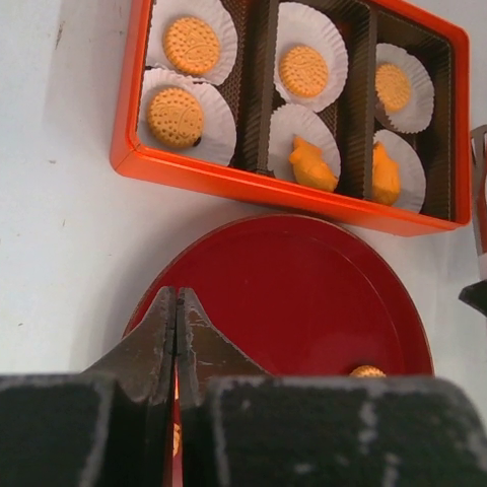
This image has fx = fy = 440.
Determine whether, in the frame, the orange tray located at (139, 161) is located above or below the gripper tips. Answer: above
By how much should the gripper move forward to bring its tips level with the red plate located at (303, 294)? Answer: 127 millimetres
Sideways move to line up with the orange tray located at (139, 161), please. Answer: left 27 millimetres
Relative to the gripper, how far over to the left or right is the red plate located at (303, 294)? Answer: right 108 millimetres
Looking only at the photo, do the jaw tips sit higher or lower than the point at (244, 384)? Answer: higher
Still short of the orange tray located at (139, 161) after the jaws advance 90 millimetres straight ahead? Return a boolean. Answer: true
